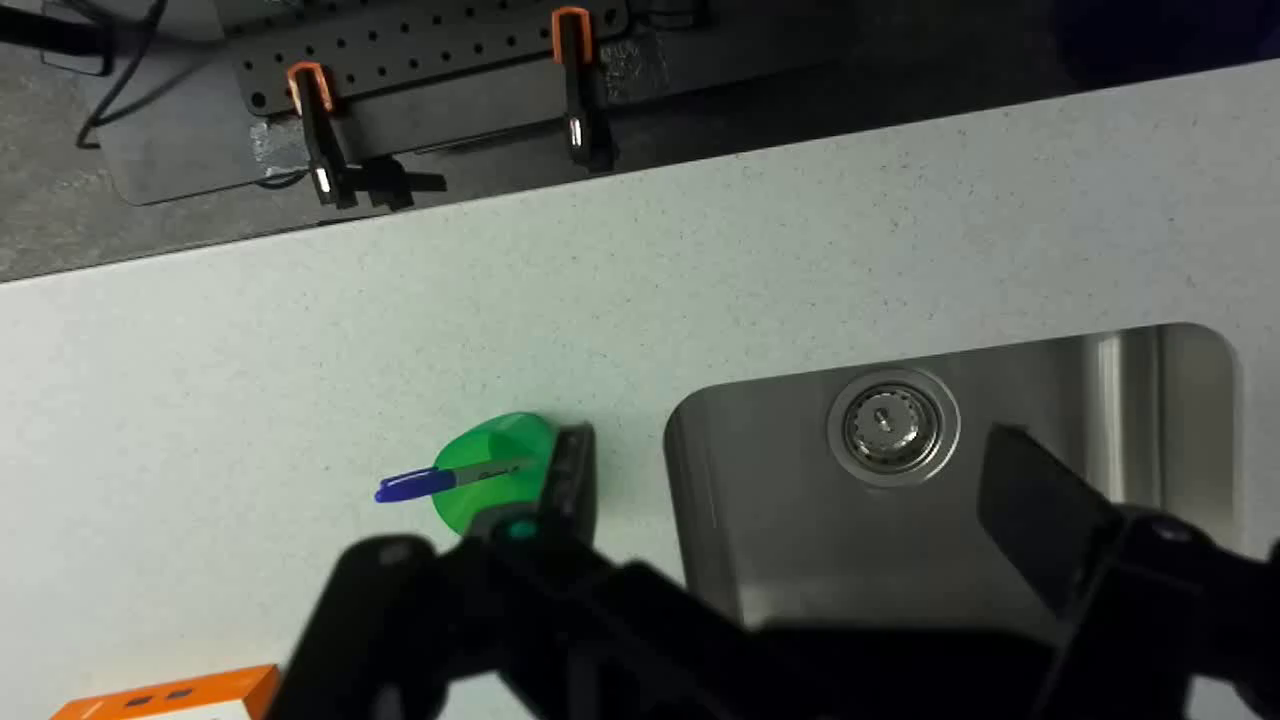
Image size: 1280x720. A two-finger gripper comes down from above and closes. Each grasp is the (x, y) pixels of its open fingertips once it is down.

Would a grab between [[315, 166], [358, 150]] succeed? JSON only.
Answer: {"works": true}

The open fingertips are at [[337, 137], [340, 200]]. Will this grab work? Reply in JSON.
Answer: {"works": false, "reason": "too_narrow"}

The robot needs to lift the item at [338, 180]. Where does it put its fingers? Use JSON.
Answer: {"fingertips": [[312, 197], [373, 177]]}

